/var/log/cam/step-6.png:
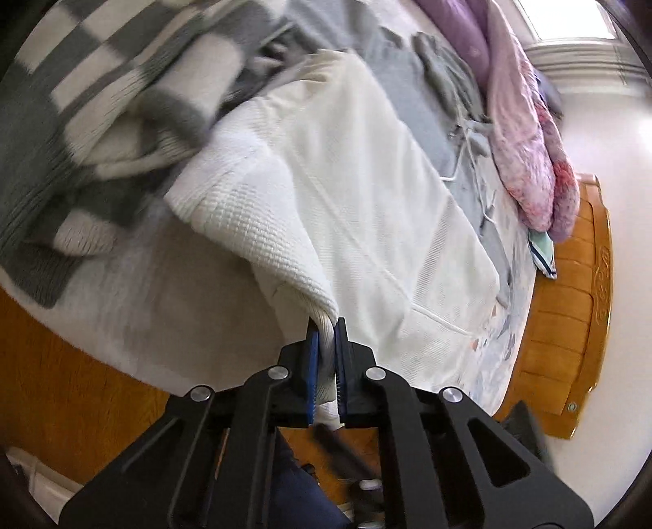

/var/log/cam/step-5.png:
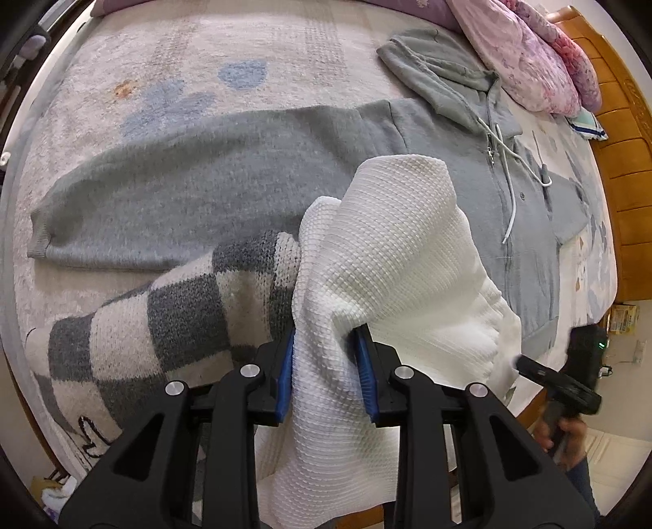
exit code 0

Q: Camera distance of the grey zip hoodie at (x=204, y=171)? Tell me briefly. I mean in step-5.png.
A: Estimated at 0.201 m.
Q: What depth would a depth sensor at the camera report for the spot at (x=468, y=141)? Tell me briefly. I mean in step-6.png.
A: Approximately 0.384 m.
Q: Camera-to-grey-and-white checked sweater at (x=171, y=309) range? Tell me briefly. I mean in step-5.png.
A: Somewhere near 0.117 m.
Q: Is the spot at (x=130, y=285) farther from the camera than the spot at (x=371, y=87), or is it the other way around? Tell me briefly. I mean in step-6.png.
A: The spot at (x=371, y=87).
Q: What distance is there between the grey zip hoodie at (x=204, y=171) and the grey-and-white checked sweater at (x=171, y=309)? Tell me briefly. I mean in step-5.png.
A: About 0.142 m apart.
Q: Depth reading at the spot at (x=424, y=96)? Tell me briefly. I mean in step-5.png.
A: Close to 0.268 m.
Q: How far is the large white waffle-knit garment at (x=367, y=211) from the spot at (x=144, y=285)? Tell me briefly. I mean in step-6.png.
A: It comes to 0.187 m.
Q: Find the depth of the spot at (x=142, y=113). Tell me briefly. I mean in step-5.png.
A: 0.185 m or so.
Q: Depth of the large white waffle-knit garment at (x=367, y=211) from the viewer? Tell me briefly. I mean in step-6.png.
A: About 0.219 m from the camera.
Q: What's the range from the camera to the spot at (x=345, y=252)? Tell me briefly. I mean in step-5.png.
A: The camera is 0.109 m from the spot at (x=345, y=252).
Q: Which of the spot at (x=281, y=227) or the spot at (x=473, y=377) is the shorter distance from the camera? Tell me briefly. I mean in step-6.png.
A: It's the spot at (x=281, y=227).
